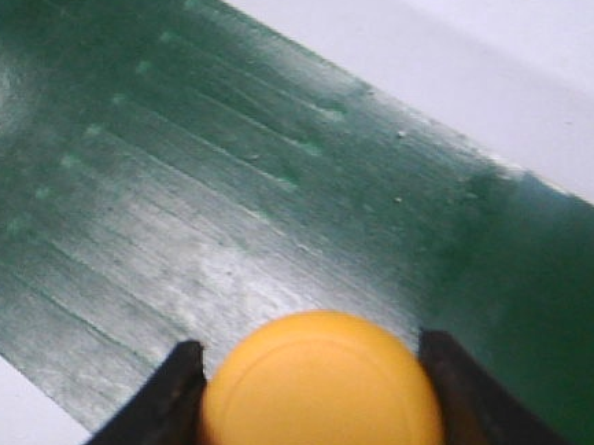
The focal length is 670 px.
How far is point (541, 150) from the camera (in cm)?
29.7
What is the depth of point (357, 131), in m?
0.232
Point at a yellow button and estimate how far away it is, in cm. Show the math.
Pixel: (321, 423)
Edge pixels: (199, 430), (442, 430)
Apparent size = 442 - 199 = 243 px
Physical size ≈ 3.5 cm
Depth = focal length × physical size / apparent size = 670 × 3.5 / 243 = 9.7 cm
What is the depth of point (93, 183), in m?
0.241
